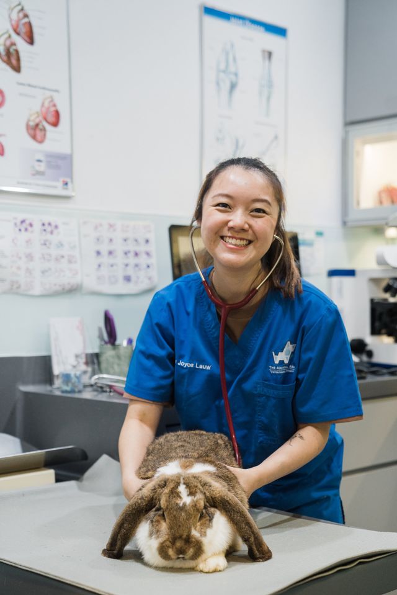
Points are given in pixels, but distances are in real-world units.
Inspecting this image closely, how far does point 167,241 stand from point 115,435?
895 mm

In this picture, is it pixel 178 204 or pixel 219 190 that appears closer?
pixel 219 190

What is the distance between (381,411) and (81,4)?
5.41 feet

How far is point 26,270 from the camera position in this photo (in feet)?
6.72

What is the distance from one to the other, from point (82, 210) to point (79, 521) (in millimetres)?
1152

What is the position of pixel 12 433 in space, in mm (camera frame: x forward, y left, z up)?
(2025, 548, -401)

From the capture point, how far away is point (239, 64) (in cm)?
268

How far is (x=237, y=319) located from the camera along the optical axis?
4.68ft

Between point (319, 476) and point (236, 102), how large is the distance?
1.69 metres

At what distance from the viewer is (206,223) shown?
1.35 metres

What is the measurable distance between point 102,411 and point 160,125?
113cm

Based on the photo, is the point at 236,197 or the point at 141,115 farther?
the point at 141,115

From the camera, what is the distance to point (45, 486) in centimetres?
152

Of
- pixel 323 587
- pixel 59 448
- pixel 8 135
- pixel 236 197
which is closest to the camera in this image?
pixel 323 587

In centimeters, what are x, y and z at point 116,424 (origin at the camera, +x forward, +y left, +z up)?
(171, 20, -32)

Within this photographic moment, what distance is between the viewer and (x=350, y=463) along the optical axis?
221 centimetres

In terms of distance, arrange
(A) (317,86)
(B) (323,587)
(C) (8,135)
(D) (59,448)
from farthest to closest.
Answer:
(A) (317,86) → (C) (8,135) → (D) (59,448) → (B) (323,587)

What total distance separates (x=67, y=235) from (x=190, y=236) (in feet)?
2.51

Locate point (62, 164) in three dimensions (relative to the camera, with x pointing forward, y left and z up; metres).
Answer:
(2.13, 0.42, 0.41)

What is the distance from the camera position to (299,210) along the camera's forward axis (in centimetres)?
292

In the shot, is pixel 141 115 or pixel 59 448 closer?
pixel 59 448

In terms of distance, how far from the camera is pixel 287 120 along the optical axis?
286 centimetres

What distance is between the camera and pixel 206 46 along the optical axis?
2.55m
